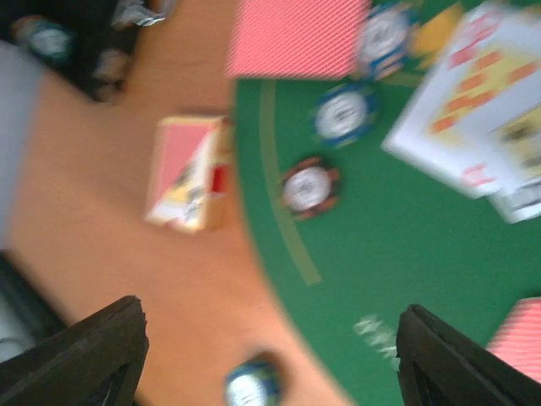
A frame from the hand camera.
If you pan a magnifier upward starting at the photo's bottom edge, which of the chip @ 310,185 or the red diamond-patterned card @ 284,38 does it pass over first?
the chip

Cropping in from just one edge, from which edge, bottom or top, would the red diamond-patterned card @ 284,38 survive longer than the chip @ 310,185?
bottom

